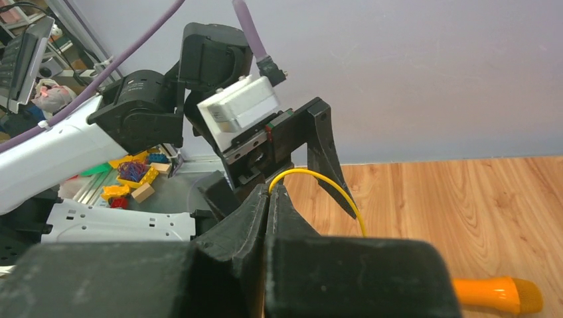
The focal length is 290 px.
What is the depth value of the point at x=193, y=165 (cm)? No need to be exact.
Answer: Approx. 81 cm.
For this image, is the camera closer to the point at x=392, y=214 or not, when compared with the point at x=22, y=228? True or false?
Answer: False.
Which is farther away in this picture, the point at x=154, y=114 or the point at x=488, y=65?
Answer: The point at x=488, y=65.
Tell me: the point at x=81, y=71 or the point at x=448, y=61, which is nearer the camera?
Answer: The point at x=448, y=61.
